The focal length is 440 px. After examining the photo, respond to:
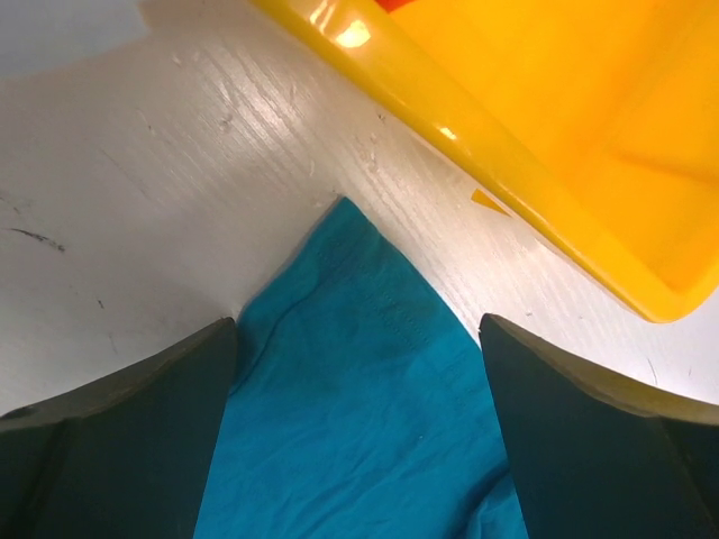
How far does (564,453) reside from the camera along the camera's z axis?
8.8 centimetres

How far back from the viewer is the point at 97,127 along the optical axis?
4.63 inches

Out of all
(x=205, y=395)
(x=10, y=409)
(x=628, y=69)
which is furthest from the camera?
(x=628, y=69)

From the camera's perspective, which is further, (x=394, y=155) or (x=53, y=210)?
(x=394, y=155)

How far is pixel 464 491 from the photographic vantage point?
9.39 inches

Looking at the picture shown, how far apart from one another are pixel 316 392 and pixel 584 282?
14.1 cm

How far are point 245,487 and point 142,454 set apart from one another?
11.4cm

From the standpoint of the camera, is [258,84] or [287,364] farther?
[287,364]

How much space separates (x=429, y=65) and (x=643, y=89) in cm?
14.1

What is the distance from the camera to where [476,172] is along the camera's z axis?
0.304 ft

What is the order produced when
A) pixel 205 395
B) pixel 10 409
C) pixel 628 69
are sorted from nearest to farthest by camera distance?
pixel 205 395, pixel 10 409, pixel 628 69

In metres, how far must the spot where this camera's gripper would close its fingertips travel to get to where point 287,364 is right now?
0.036

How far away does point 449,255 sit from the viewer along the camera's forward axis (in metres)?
0.177

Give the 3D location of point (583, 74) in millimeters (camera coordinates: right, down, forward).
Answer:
(85, -77, 165)

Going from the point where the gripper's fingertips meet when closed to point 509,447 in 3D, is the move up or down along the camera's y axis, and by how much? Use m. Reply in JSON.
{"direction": "down", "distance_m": 0.031}

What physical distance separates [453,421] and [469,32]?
0.168 m

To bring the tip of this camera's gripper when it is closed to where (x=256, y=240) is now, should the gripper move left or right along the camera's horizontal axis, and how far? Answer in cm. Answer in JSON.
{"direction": "left", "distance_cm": 3.3}

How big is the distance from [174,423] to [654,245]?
6.31 inches

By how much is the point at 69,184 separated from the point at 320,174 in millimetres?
73

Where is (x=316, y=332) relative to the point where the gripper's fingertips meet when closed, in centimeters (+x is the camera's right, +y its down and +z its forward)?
(-1.6, 0.4, 1.6)

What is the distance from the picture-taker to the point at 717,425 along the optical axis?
53mm

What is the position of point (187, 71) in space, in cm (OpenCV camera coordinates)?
(-4.8, -5.7, 12.0)

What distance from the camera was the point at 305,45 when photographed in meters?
0.073

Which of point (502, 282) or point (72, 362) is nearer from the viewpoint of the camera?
point (72, 362)

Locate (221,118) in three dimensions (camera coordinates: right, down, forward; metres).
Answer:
(-0.041, -0.046, 0.128)

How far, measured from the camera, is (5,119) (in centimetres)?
11.0

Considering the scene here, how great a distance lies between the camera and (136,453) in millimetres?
83
